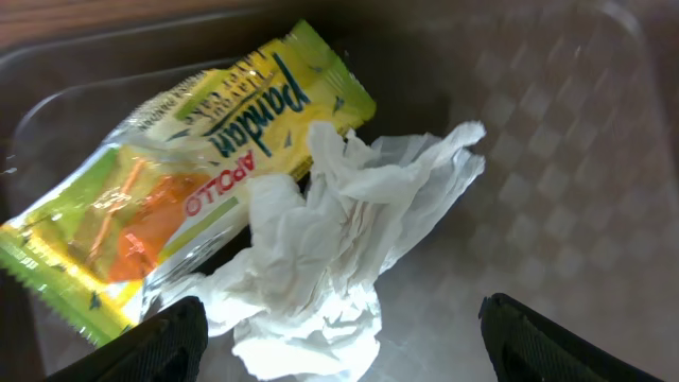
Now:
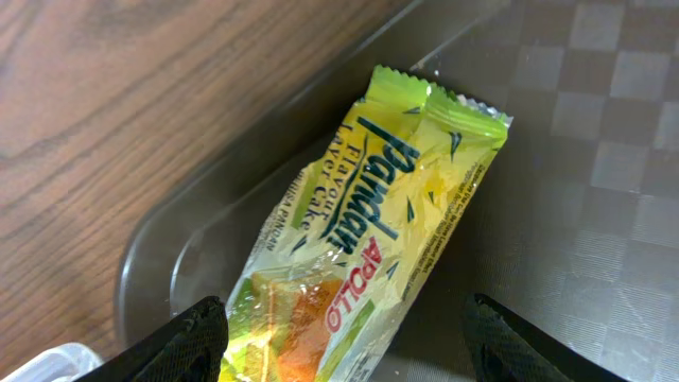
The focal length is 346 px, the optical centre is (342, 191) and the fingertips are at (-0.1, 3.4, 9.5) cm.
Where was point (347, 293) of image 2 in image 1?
[212, 188]
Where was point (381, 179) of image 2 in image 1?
[272, 108]
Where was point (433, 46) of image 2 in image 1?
[353, 32]
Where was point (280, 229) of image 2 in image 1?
[160, 115]
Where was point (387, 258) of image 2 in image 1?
[259, 169]
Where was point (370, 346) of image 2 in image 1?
[226, 231]
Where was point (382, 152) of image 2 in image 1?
[281, 88]
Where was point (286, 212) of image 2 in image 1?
[174, 102]
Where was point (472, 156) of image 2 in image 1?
[347, 119]
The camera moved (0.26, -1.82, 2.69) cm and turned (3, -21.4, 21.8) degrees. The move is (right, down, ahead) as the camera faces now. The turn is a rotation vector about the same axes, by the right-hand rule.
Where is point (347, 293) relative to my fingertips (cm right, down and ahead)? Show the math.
In image 1: (212, 188)
Lens distortion: small
With the camera's turn undone = (212, 188) rotated by (-3, 21.4, -21.8) degrees = (355, 228)
Parallax in y = 228 − 293 = -65 px
Pixels from centre = 228 − 191 = 37 px
Depth = (focal length × move down − pixels from centre × move ahead) ÷ parallax = (346 × (-1.82) − 37 × 2.69) ÷ (-65) = (-629.72 − 99.53) ÷ (-65) = -729.25 ÷ (-65) = 11.2 cm
Right of the camera = (x − centre x) × depth ÷ focal length = (347 − 342) × 11.2 ÷ 346 = 0.2 cm
Down from the camera = (y − centre y) × depth ÷ focal length = (293 − 191) × 11.2 ÷ 346 = 3.3 cm
From the fingertips = (right, down, depth) − fingertips = (0.2, 3.3, 11.2) − (-0.1, 3.4, 9.5) = (0.3, -0.1, 1.7) cm
Would the fingertips close on that exact spot? no
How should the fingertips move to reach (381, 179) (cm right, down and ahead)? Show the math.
In image 1: (272, 108)
Lens distortion: small
With the camera's turn undone = (272, 108) rotated by (-3, 21.4, -21.8) degrees = (378, 135)
Parallax in y = 135 − 179 = -44 px
Pixels from centre = 135 − 191 = -56 px
Depth = (focal length × move down − pixels from centre × move ahead) ÷ parallax = (346 × (-1.82) − (-56) × 2.69) ÷ (-44) = (-629.72 − (-150.64)) ÷ (-44) = -479.08 ÷ (-44) = 10.9 cm
Right of the camera = (x − centre x) × depth ÷ focal length = (381 − 342) × 10.9 ÷ 346 = 1.2 cm
Down from the camera = (y − centre y) × depth ÷ focal length = (179 − 191) × 10.9 ÷ 346 = -0.4 cm
From the fingertips = (right, down, depth) − fingertips = (1.2, -0.4, 10.9) − (-0.1, 3.4, 9.5) = (1.3, -3.8, 1.4) cm
Would the fingertips close on that exact spot? no
